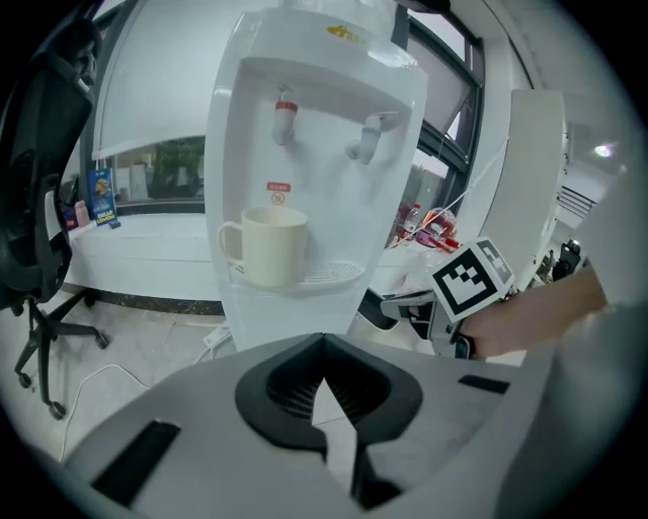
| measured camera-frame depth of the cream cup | 16.0 centimeters |
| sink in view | no |
